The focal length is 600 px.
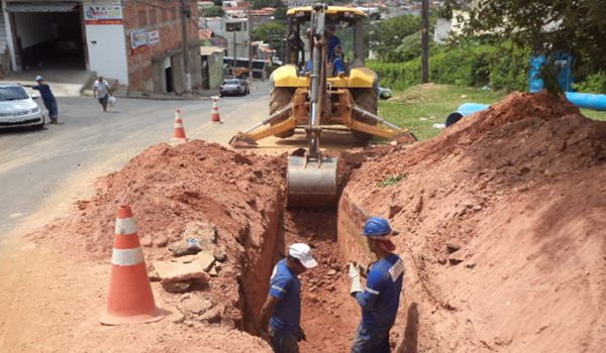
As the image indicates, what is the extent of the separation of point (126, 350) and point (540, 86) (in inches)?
596

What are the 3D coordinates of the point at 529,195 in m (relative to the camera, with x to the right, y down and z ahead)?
(2.21, 0.18, 5.84)

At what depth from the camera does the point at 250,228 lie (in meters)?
7.80

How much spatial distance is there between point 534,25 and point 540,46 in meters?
0.27

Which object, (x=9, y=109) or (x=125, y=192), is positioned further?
(x=9, y=109)

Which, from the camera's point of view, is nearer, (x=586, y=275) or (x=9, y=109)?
(x=586, y=275)

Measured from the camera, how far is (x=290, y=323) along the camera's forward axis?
5.39 metres

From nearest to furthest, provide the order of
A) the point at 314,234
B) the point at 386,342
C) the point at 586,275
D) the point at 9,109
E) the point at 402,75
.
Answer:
the point at 586,275 < the point at 386,342 < the point at 314,234 < the point at 9,109 < the point at 402,75

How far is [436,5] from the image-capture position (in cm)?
788

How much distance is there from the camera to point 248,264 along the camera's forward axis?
6.89 metres

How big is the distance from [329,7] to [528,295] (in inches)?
369

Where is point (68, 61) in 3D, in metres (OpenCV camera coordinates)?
(-13.47, -6.64, 34.38)

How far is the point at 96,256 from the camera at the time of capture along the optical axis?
6.16 m

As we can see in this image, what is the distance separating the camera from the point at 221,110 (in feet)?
74.9

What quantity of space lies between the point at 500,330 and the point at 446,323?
70cm

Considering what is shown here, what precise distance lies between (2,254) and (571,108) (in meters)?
7.14

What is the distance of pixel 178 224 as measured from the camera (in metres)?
6.59

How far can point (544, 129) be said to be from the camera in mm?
6805

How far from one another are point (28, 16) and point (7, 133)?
20.2 meters

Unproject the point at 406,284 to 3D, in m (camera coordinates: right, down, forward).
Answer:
(1.08, 1.13, 6.24)

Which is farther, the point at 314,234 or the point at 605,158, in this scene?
the point at 314,234

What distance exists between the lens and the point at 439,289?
220 inches

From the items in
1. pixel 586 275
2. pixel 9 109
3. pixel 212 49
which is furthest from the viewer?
pixel 212 49
